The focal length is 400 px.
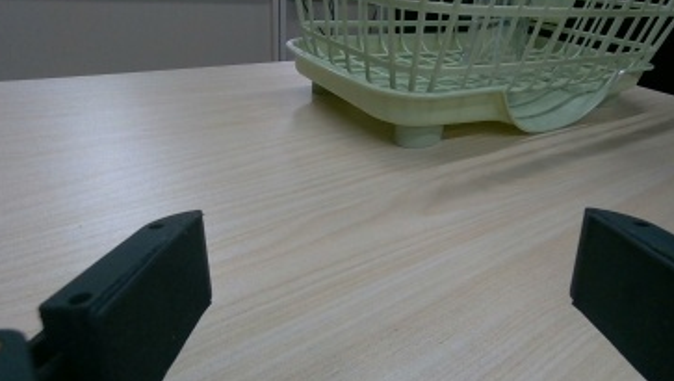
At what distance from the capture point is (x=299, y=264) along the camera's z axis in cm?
19.4

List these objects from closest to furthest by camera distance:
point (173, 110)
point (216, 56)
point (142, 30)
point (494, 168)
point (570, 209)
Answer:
point (570, 209)
point (494, 168)
point (173, 110)
point (142, 30)
point (216, 56)

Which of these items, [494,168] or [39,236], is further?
[494,168]

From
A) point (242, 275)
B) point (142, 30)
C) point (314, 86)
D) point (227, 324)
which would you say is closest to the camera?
point (227, 324)

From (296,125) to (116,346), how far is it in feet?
0.963

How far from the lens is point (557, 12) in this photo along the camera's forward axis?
29.4cm

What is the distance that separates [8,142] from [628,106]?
0.605 m

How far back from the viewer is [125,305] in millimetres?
63

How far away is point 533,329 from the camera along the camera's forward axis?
0.541 ft

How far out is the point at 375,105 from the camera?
12.05 inches

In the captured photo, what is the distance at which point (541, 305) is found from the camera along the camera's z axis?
178 millimetres

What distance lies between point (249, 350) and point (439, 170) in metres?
0.190

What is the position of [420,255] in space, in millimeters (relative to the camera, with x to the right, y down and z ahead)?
(43, 33, 204)

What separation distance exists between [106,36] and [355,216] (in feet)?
4.564

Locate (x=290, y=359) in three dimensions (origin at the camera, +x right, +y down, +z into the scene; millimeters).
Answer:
(-17, 63, 149)

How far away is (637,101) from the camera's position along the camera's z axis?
486 mm

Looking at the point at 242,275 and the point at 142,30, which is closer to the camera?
the point at 242,275

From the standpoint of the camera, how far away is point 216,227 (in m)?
0.216

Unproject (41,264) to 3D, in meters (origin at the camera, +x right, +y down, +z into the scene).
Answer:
(-0.132, 0.033, 0.184)

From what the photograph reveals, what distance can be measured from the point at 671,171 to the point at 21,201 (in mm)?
450

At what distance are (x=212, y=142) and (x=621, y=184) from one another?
0.305m

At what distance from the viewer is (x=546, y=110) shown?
1.308ft
